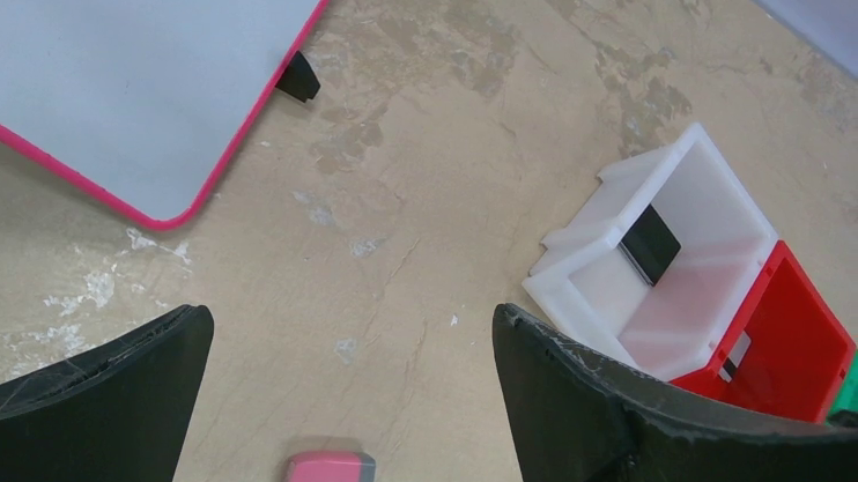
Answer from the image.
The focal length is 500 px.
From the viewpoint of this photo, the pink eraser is 11.7 inches away.
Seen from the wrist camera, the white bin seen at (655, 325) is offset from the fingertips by 9.3 inches to the right.
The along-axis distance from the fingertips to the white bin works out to 5.2 inches.
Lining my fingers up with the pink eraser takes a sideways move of 0.8 inches to the left.
